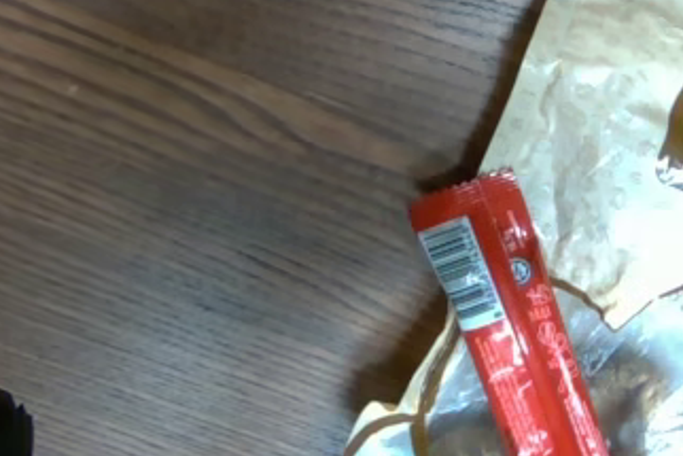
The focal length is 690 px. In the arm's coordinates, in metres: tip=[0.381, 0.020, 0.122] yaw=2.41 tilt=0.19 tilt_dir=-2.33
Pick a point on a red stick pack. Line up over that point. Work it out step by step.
Red stick pack: at (469, 219)
Where the gripper would land: (375, 188)
Error right in the picture ≈ 0.027 m
Error up in the picture ≈ -0.005 m
Picture right, in the arm's axes = (cos(yaw), sin(yaw)) = (cos(2.41), sin(2.41)) = (-0.744, 0.668)
Picture up, in the arm's axes = (-sin(yaw), cos(yaw)) = (-0.668, -0.744)
Move = error right · picture right + error up · picture up = 0.027 · (-0.744, 0.668) + (-0.005) · (-0.668, -0.744) = (-0.017, 0.022) m
New position = tip + move = (0.381, 0.020) + (-0.017, 0.022) = (0.364, 0.042) m
Length of the move = √((-0.017)² + 0.022²) = 0.028 m
Lined up already (within 0.02 m)? 0.028 ≥ 0.02, so no
